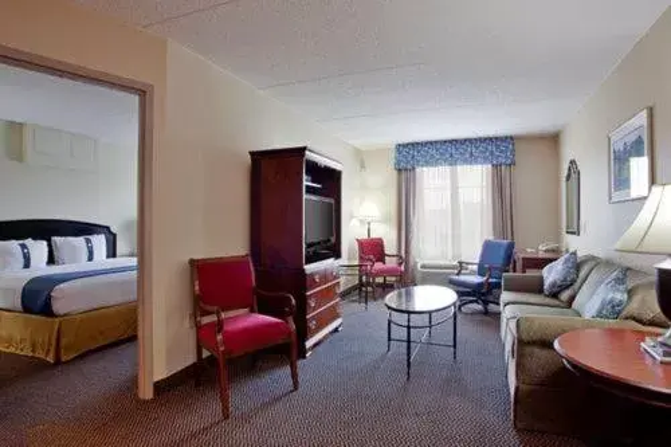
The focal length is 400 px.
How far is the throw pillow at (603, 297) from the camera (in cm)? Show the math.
Edges: (625, 267), (589, 318)
Physical size ~ 38.6 cm
Size in pixels = sqrt((625 - 589)**2 + (318 - 267)**2) = 62 px
Depth = focal length * physical size / size in pixels = 400 * 38.6 / 62 = 249.0 cm
